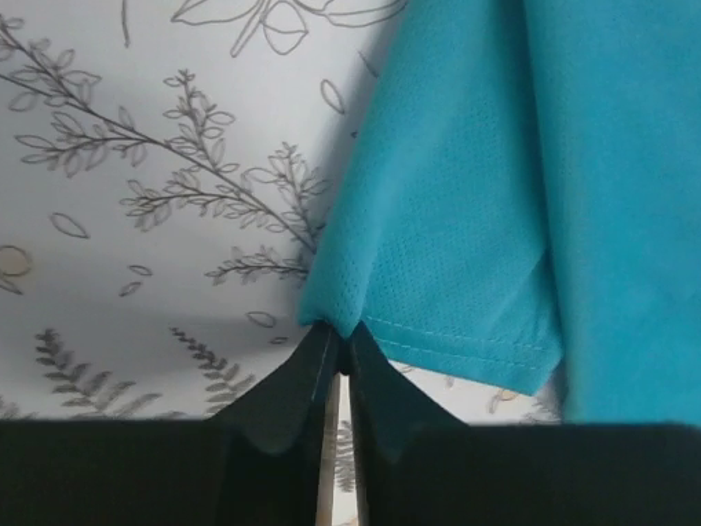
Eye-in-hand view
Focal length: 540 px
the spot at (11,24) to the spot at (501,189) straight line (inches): 5
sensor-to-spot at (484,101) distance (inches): 5
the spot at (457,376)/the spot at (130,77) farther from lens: spot at (457,376)
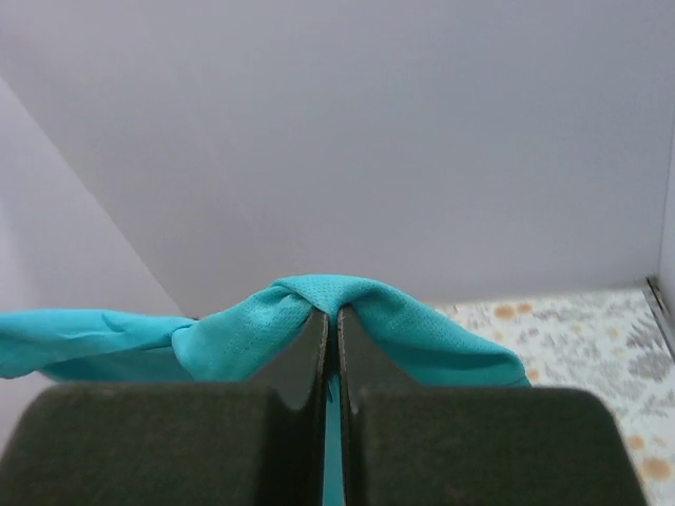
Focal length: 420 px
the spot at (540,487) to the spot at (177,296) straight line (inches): 51
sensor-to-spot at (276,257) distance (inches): 40
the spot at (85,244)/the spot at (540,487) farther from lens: spot at (85,244)
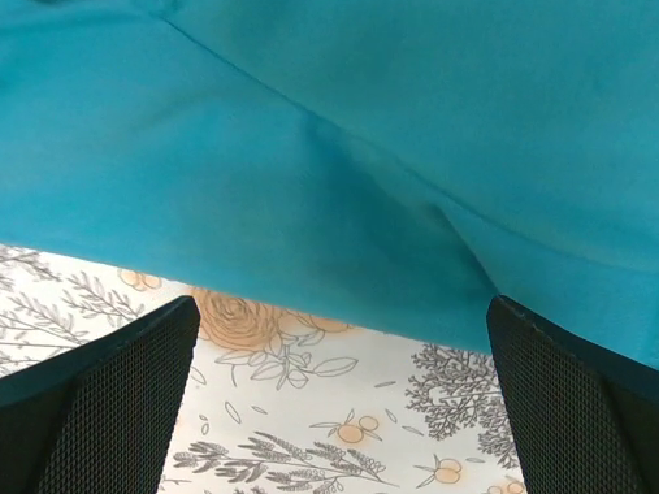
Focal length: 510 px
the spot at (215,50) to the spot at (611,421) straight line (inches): 6
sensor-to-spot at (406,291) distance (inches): 8
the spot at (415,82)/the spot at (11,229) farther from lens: spot at (11,229)
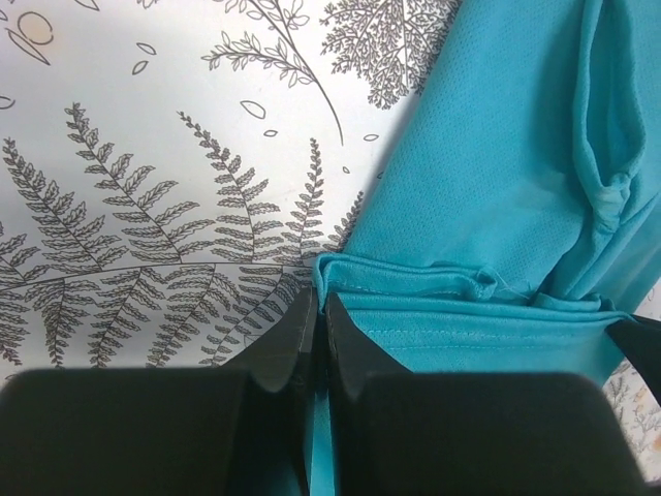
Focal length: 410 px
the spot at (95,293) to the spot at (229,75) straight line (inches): 3
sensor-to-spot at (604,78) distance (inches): 6
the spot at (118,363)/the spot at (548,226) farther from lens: spot at (548,226)
